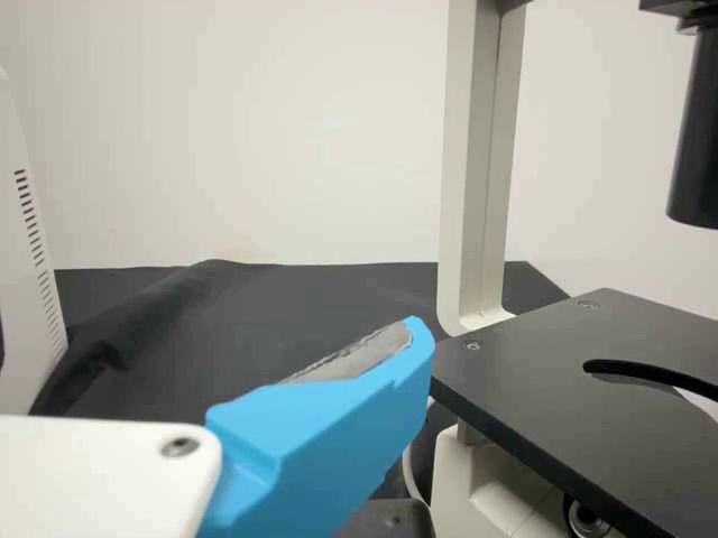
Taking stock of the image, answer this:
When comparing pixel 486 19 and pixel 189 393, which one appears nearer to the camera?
pixel 486 19

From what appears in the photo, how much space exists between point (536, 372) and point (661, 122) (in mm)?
863

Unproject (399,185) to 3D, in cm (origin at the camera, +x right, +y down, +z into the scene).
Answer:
(7.9, -16.2, 95.6)

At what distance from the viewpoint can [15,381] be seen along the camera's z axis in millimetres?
460

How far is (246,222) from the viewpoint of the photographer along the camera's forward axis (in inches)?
39.07

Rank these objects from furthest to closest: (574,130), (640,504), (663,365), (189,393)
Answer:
1. (574,130)
2. (189,393)
3. (663,365)
4. (640,504)

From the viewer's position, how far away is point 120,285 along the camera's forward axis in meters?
0.923

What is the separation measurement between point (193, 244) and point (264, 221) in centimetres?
15.8

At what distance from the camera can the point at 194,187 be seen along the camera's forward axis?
977 mm

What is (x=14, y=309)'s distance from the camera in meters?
0.464

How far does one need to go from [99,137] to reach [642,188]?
3.423 ft

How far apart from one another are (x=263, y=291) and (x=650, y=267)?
29.73 inches

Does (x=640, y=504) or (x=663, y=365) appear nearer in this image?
(x=640, y=504)

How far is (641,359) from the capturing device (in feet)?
0.807

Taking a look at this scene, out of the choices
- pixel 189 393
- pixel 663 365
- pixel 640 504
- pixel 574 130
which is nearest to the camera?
pixel 640 504

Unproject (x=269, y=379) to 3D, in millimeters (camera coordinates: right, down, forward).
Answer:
(-106, 131, 575)

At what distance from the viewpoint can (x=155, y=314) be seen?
689mm

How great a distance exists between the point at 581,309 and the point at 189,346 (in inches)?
19.88

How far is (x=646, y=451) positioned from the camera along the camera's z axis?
0.595 ft

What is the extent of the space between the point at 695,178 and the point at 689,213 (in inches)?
0.51

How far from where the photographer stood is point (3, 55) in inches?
35.89

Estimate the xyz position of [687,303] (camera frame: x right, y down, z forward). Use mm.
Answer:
(659, 71, 995)

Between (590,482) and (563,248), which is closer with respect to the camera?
(590,482)
